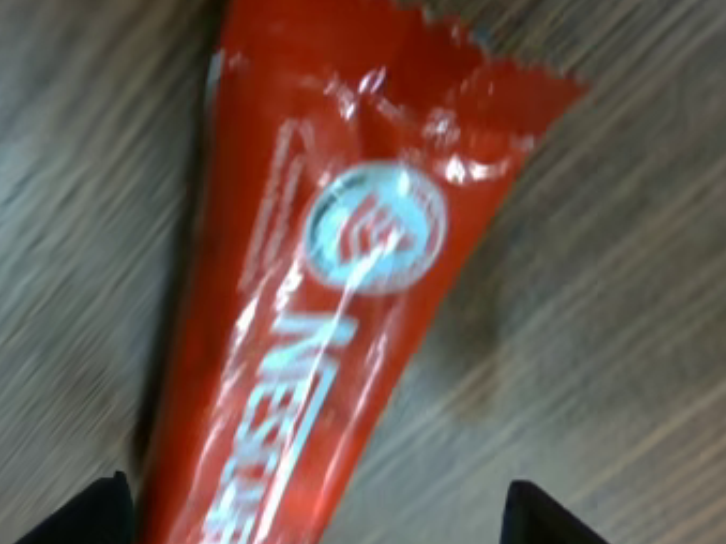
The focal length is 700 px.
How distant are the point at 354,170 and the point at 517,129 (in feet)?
0.054

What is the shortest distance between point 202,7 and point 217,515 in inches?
2.45

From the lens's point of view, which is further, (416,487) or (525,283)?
(416,487)

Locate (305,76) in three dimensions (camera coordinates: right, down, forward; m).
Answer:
(-0.005, -0.018, 0.063)

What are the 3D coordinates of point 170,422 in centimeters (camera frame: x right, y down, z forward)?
(-2.4, 1.9, 8.6)

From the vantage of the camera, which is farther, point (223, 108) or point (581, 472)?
point (581, 472)

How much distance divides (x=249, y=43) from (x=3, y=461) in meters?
0.072

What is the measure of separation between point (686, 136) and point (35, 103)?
0.237ft

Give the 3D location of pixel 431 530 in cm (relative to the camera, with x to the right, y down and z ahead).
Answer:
(1.1, 4.4, 12.0)

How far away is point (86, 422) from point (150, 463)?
0.46 inches

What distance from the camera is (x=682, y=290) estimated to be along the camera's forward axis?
0.096m

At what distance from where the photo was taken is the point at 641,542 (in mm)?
131

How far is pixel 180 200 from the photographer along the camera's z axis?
0.077 m

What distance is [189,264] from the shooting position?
0.270 feet

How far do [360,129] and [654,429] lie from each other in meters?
0.077

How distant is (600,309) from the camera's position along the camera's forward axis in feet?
0.316

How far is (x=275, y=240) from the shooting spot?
6.9cm

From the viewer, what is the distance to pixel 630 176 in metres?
0.085

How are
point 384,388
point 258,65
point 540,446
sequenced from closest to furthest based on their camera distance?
1. point 258,65
2. point 384,388
3. point 540,446

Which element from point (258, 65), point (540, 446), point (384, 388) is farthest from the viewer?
point (540, 446)

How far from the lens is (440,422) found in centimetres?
10.4

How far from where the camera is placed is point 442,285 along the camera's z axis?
78mm

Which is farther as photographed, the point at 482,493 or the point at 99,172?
the point at 482,493
